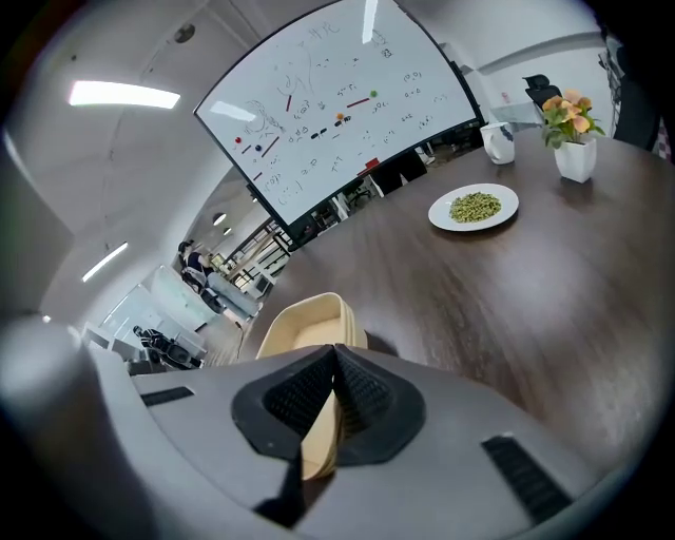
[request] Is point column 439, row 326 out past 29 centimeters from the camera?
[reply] no
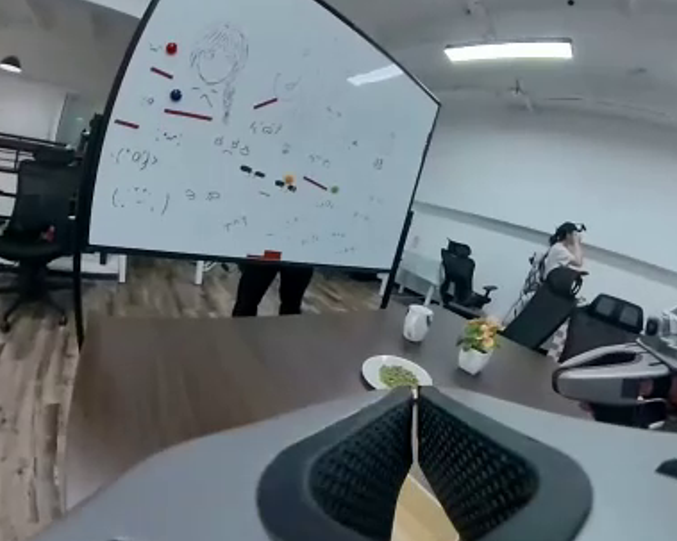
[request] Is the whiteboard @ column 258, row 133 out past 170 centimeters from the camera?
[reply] no
